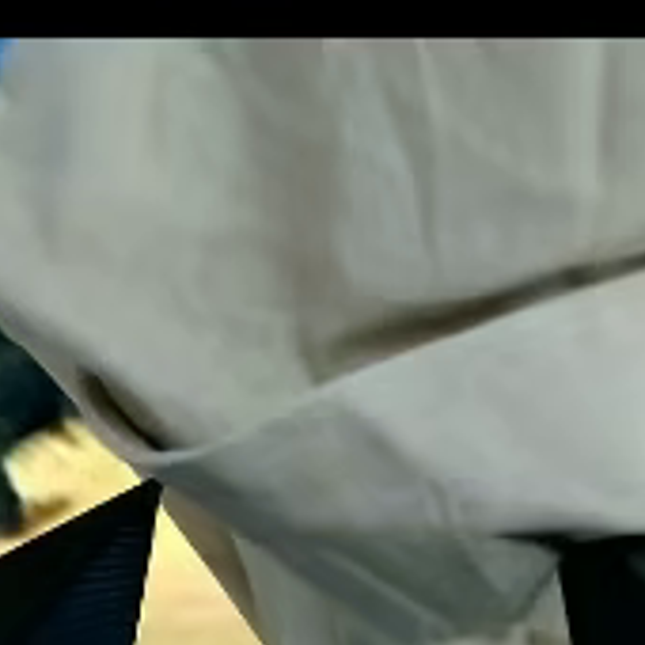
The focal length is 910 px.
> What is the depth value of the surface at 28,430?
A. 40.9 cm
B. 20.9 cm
B
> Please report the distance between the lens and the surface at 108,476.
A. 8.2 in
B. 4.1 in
A
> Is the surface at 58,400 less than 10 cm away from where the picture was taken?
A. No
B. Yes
A
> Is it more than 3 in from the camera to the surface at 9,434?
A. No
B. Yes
B
